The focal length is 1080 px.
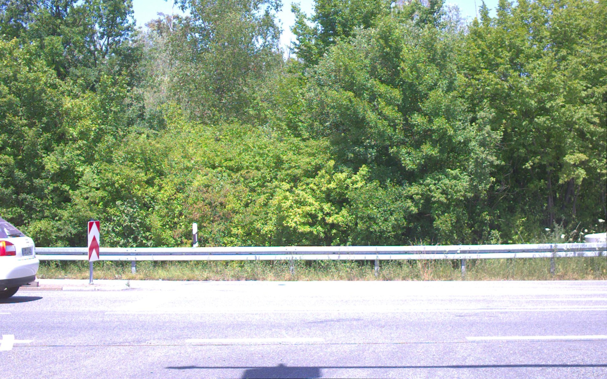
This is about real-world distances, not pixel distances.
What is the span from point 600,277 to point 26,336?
1584 cm

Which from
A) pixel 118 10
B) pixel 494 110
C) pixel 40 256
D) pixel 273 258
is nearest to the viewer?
pixel 40 256

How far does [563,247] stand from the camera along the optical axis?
2447 centimetres

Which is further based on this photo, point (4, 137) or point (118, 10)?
point (118, 10)

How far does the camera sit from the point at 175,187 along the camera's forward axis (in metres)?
28.9

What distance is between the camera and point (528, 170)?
31326mm

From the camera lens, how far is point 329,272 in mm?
24941

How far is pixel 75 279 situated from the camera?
16.6m

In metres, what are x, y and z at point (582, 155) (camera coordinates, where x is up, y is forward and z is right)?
(0.73, 26.19, 6.80)

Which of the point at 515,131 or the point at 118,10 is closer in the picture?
the point at 515,131

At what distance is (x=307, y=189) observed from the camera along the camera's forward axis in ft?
89.5

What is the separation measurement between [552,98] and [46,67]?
1412 centimetres

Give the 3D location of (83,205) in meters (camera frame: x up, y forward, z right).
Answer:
(-0.53, 28.95, -5.82)

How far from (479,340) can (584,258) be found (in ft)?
45.7

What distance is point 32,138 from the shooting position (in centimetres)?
2884

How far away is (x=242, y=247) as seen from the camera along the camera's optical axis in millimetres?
27758

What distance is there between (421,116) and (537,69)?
3.00 m

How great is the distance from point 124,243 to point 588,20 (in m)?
13.3

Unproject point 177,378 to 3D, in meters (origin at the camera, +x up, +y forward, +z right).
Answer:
(-1.58, 8.93, -1.02)

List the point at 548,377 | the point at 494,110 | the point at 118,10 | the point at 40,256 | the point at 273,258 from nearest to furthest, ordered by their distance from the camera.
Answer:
the point at 548,377, the point at 40,256, the point at 273,258, the point at 494,110, the point at 118,10

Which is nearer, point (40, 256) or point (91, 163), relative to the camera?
point (40, 256)

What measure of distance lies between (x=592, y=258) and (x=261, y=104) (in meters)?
15.6

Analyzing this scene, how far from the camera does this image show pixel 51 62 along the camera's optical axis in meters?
33.7
